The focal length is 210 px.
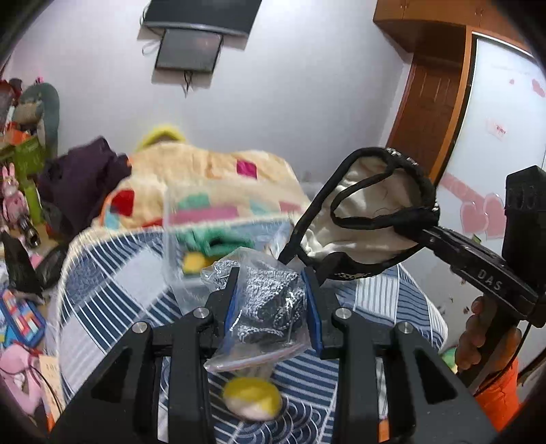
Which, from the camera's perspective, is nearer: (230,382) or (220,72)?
(230,382)

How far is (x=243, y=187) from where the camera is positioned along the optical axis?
2.191ft

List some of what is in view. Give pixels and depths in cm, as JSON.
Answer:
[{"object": "navy-and-white patterned tablecloth", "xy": [113, 283], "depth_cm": 19.9}, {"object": "yellow-and-white soft ball", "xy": [253, 400], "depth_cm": 11.6}]

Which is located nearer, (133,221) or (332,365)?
(332,365)

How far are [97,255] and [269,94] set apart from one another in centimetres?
154.7

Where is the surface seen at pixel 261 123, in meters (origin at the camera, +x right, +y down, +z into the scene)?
(-0.088, -0.761, 1.503)

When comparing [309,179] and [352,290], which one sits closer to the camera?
[352,290]

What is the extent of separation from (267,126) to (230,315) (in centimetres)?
165.4

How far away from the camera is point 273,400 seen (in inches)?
4.69

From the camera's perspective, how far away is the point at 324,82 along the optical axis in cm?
145.2

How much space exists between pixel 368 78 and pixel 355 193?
7.021ft

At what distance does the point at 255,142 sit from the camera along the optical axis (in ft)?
5.191

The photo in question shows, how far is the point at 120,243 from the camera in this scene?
25.3 centimetres

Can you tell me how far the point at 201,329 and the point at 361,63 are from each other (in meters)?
2.219

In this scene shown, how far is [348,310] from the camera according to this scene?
0.081m

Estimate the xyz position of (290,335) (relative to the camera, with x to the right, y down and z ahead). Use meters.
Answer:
(0.009, 0.061, 0.100)

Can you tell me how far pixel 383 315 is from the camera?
0.816 feet

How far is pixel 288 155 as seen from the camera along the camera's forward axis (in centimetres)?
178.0
